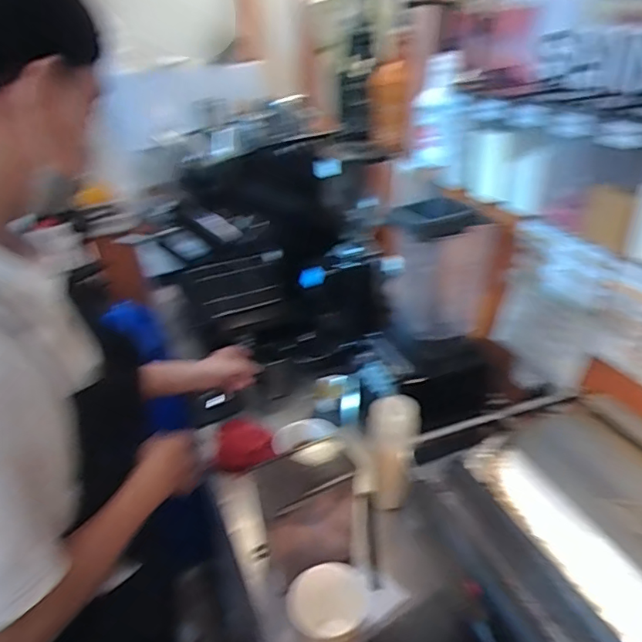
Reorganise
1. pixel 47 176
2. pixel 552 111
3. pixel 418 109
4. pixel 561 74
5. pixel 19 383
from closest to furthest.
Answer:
pixel 19 383
pixel 47 176
pixel 552 111
pixel 561 74
pixel 418 109

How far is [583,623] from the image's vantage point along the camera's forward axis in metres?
0.539

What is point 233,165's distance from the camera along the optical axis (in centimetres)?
113.5

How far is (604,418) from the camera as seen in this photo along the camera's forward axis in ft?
2.429

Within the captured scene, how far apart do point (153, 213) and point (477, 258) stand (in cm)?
118.0

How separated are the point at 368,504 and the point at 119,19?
1446mm

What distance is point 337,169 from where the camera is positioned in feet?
3.322

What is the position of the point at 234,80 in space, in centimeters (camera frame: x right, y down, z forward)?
(-29.5, -81.7, 173.6)

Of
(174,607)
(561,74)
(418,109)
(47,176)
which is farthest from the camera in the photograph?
(174,607)

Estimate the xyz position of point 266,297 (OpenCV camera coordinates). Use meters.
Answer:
(-0.136, -0.059, 1.279)

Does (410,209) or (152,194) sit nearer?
(410,209)

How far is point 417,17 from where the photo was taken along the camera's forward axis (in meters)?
1.115

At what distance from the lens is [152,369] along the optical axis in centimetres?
79.0

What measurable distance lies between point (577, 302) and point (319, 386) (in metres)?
0.519

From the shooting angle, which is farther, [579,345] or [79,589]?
[579,345]

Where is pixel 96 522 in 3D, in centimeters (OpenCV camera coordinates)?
(-24.8, 22.3, 56.4)

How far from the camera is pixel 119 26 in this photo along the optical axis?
1.378 metres

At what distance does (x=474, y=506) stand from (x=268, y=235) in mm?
811

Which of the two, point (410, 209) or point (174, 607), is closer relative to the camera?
point (410, 209)

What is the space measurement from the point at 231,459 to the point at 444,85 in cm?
83.9

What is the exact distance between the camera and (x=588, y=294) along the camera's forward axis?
80.5 cm

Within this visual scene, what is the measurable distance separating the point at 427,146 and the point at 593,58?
14.82 inches

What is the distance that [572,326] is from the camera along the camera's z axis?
85.1 centimetres
